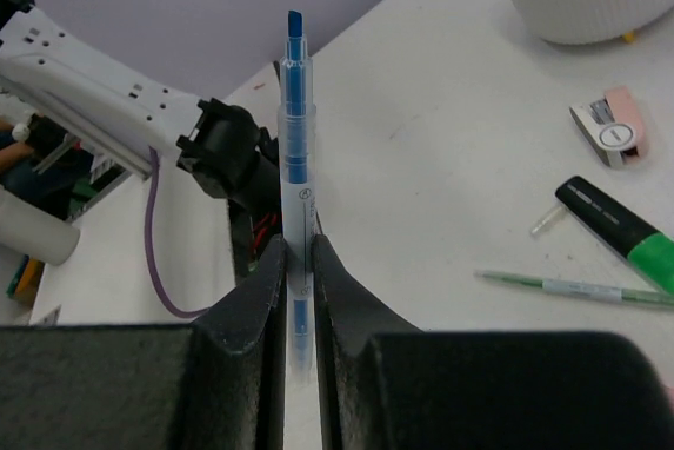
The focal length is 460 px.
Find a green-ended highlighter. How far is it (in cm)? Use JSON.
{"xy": [628, 235], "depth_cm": 30.4}
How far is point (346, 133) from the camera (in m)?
0.570
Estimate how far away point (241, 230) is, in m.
0.582
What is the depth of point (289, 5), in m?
0.716
